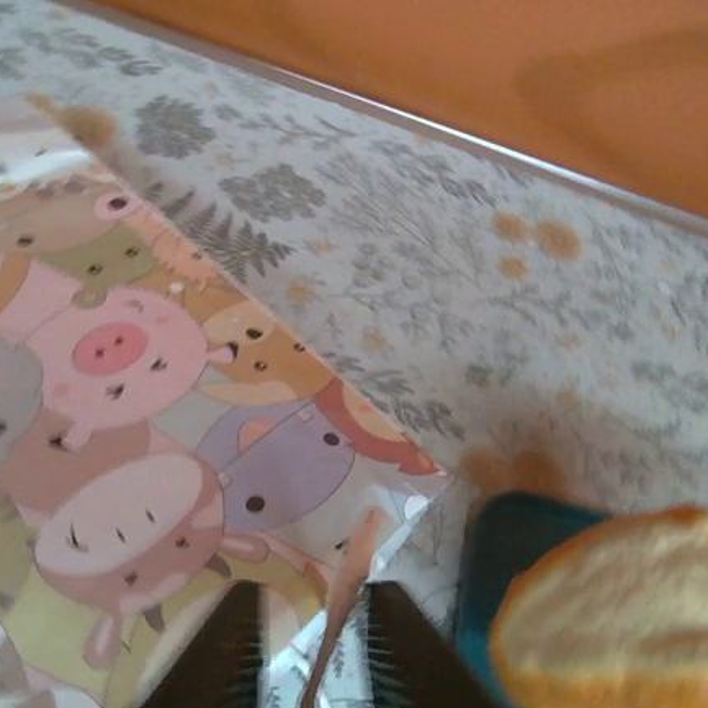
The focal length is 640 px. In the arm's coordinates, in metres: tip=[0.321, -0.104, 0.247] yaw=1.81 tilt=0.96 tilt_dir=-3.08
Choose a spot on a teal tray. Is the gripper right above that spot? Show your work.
Teal tray: pixel (519, 527)
Spot straight below the gripper: (191, 686)
Gap right in the picture: about 0.180 m
Gap up in the picture: about 0.086 m
Picture right, in the arm's axes = (cos(yaw), sin(yaw)) = (cos(1.81), sin(1.81)) = (-0.237, 0.972)
Picture up, in the arm's axes = (-sin(yaw), cos(yaw)) = (-0.972, -0.237)
Move = gap right * picture right + gap up * picture up = 0.180 * (-0.237, 0.972) + 0.086 * (-0.972, -0.237) = (-0.126, 0.155) m
Target = tip + move = (0.321, -0.104) + (-0.126, 0.155) = (0.195, 0.051) m
Distance to move = sqrt((-0.126)^2 + 0.155^2) = 0.200 m
Lined up (within 0.02 m)? 0.200 >= 0.02, so no
